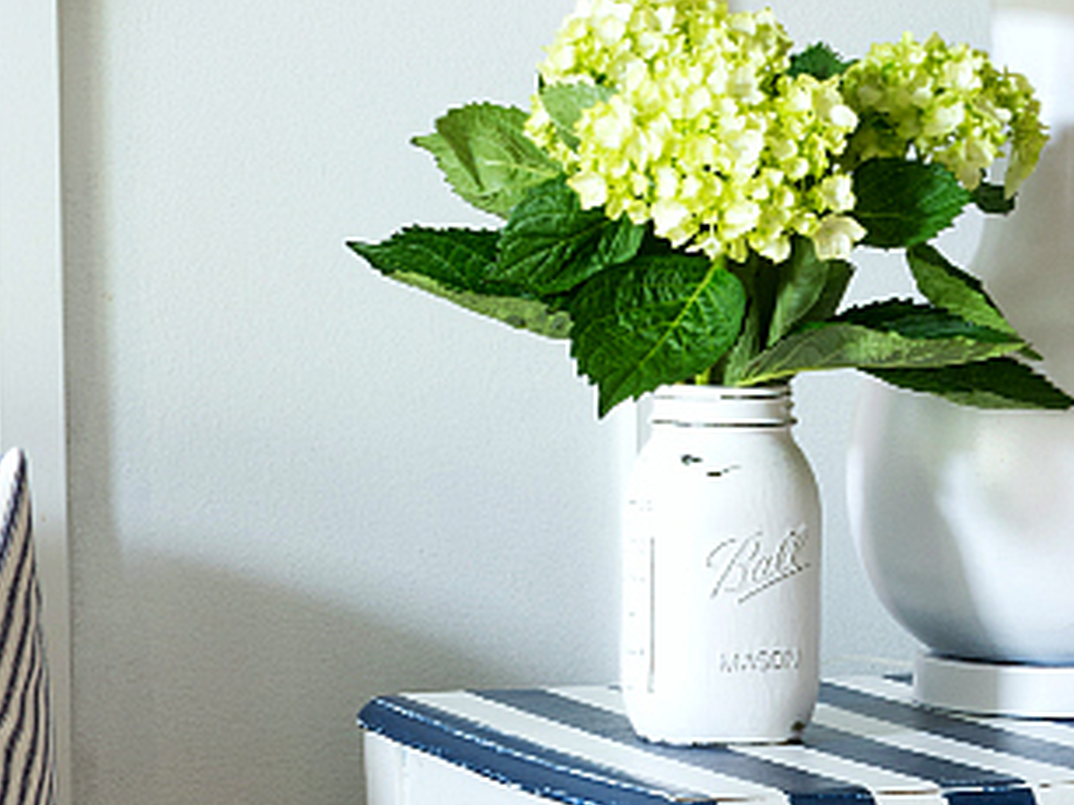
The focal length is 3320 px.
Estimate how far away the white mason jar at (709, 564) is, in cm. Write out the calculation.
Opposite edges: (724, 385), (724, 741)
Actual size ≈ 16.6 cm
Size in the image = 741 - 385 = 356 px
Distance from the camera = focal length * actual size / size in the image = 3320 * 16.6 / 356 = 154.8 cm
